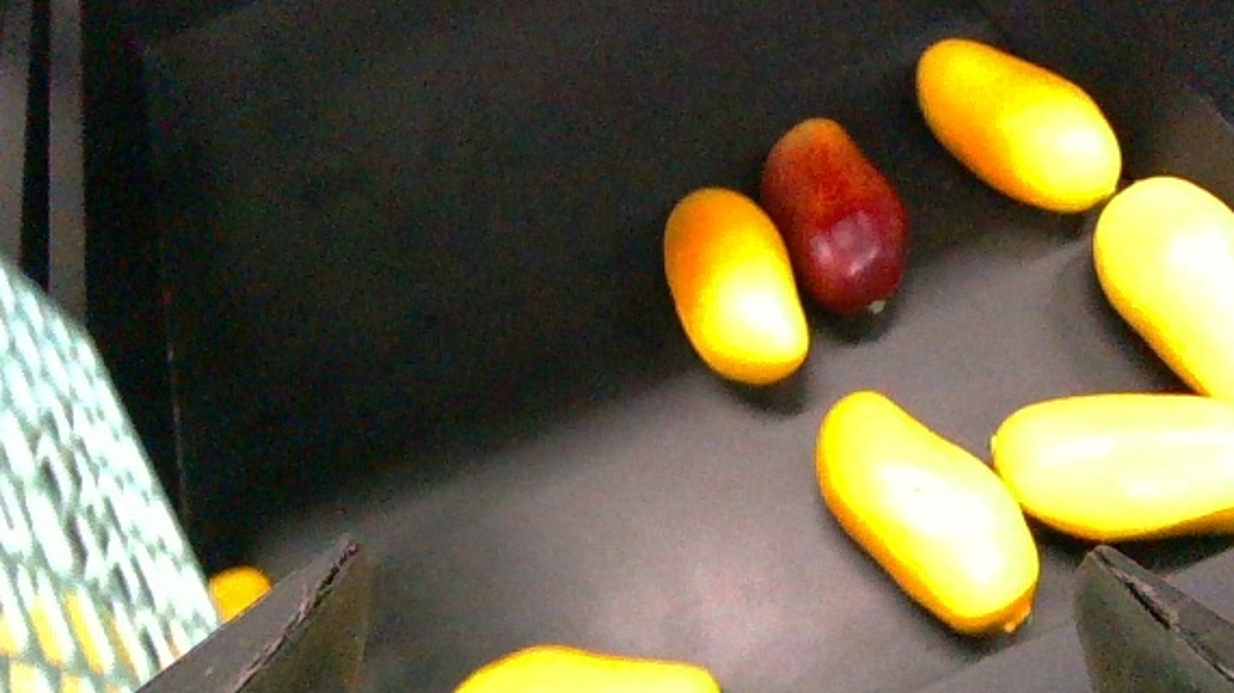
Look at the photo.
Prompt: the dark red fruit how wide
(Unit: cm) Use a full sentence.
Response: The true width of the dark red fruit is 6.1 centimetres.

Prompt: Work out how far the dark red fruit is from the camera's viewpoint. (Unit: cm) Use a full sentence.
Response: Measured from the camera, the dark red fruit is 43.1 centimetres away.

